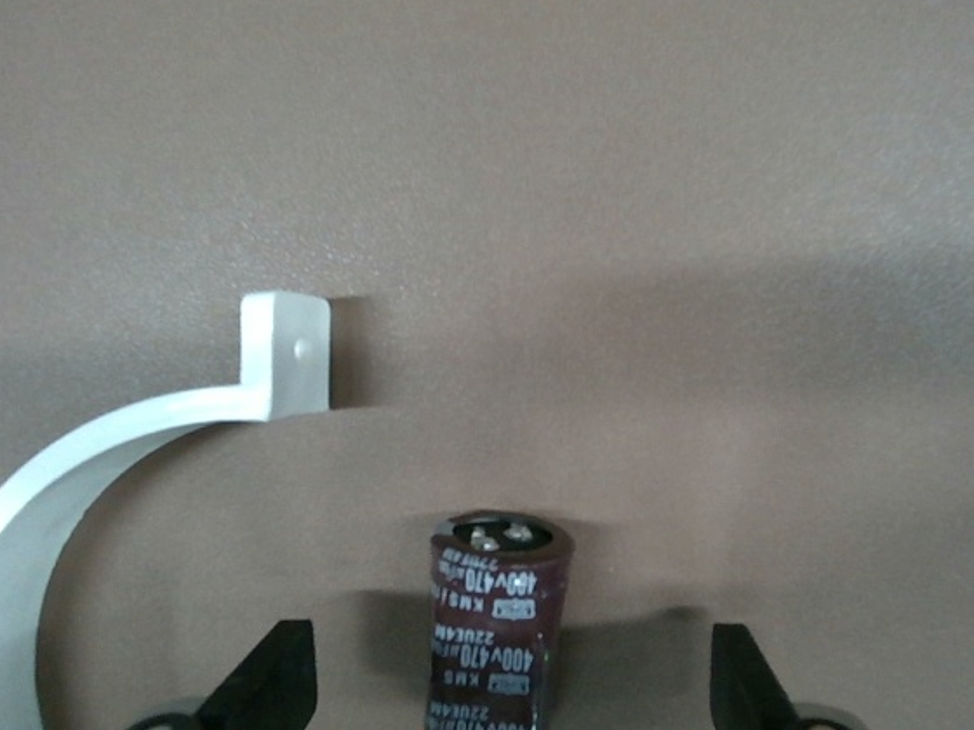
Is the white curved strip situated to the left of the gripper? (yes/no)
yes

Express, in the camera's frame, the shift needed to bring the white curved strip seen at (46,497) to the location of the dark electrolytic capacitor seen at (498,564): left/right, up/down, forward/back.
3.8 inches to the right; 0.4 inches down; 0.5 inches back

